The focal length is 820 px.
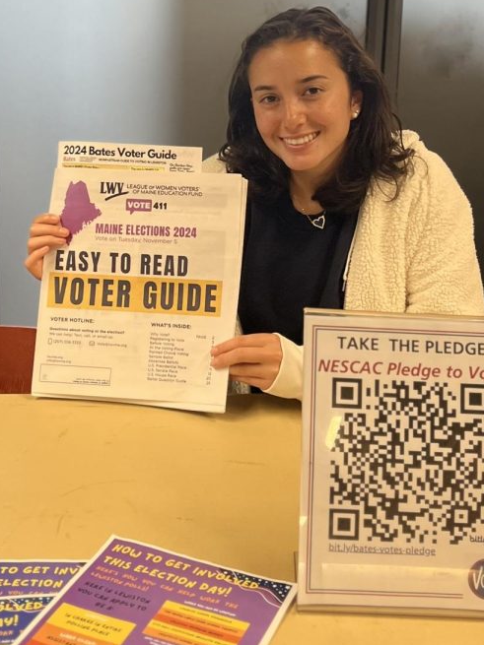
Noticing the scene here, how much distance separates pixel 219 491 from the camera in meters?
1.07

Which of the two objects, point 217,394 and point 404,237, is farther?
point 404,237

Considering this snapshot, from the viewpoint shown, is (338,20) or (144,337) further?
(338,20)

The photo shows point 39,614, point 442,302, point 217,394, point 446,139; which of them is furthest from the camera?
point 446,139

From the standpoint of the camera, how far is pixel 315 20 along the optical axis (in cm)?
160

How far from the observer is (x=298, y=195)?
1721 millimetres

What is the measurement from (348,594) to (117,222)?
70 cm

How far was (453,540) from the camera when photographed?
825mm

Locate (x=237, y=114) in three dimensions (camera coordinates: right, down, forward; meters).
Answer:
(-0.01, -0.44, 1.73)

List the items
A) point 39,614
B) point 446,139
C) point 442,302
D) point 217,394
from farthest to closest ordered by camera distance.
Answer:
1. point 446,139
2. point 442,302
3. point 217,394
4. point 39,614

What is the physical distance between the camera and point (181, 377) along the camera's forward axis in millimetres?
1283

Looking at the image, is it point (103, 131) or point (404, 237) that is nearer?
point (404, 237)

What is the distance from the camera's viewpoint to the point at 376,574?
0.83 metres

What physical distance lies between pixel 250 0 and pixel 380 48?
1.52 ft

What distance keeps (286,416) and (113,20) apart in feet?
6.40

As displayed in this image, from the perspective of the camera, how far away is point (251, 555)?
0.92m

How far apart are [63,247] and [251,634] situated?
0.72 m

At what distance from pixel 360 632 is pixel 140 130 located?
7.79 ft

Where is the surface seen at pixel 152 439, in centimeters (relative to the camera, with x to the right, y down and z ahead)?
(-13, 17, 121)

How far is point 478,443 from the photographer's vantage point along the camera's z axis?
83 centimetres

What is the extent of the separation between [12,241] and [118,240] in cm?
185

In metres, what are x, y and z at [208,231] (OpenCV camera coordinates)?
(-0.05, -0.14, 1.28)

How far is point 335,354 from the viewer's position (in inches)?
33.2
